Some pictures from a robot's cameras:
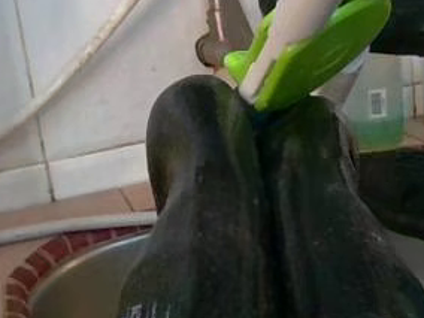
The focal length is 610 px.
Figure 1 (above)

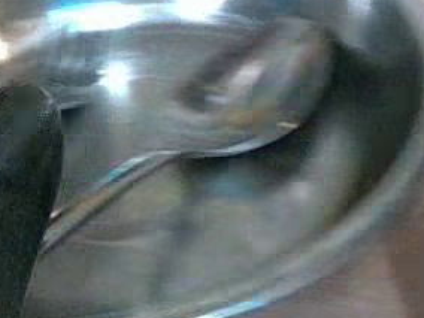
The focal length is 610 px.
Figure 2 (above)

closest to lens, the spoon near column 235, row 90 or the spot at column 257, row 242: The spot at column 257, row 242.
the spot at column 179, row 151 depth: 16.1 centimeters.
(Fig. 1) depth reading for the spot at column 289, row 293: 6.5 centimeters.
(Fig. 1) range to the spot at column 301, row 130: 8.8 centimeters.
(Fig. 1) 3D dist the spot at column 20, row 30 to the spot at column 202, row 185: 43.9 centimeters.
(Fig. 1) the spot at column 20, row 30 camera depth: 47.1 centimeters.
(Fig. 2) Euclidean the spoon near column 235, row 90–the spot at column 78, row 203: 5.2 centimeters.
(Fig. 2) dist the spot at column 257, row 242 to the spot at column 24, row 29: 10.6 centimeters.
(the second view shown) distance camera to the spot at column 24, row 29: 19.0 centimeters.
